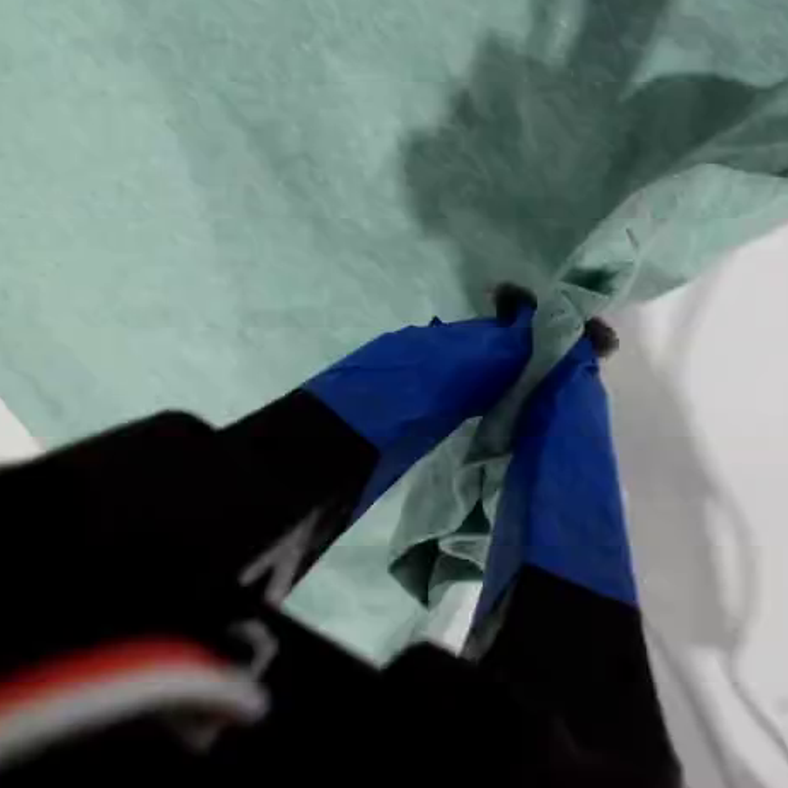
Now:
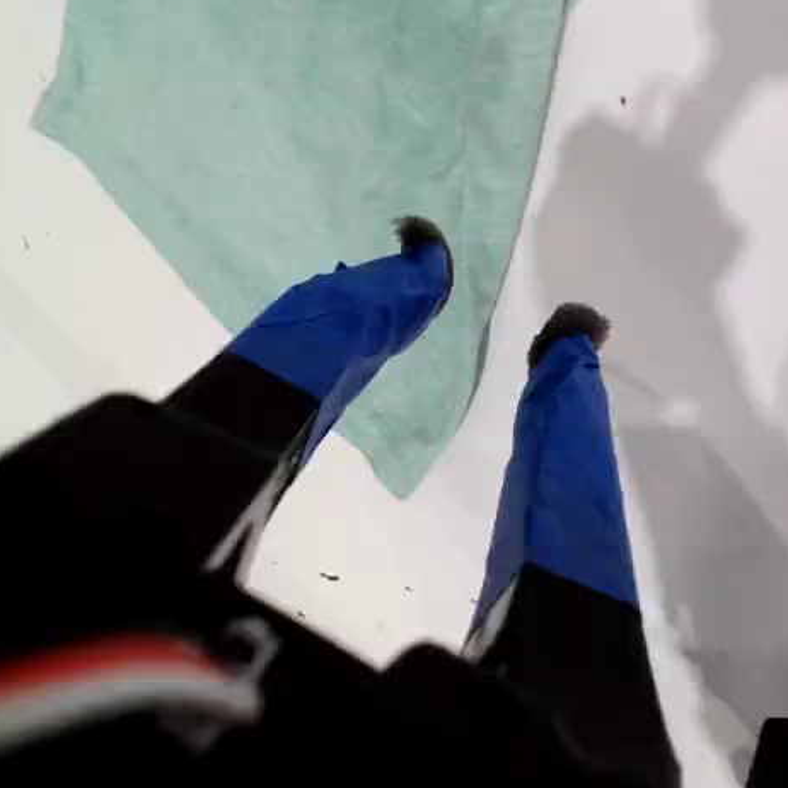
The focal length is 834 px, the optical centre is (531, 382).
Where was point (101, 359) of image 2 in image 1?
out of view
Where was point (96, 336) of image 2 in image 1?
out of view
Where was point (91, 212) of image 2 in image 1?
out of view
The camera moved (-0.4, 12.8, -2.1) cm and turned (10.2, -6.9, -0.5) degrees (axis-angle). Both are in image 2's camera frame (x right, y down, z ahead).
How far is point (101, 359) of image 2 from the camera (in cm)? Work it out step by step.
Match in image 1: out of view, so can't triangulate
Estimated depth ≈ 44.5 cm
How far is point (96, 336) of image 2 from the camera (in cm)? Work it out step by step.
Match in image 1: out of view, so can't triangulate
Estimated depth ≈ 44.2 cm
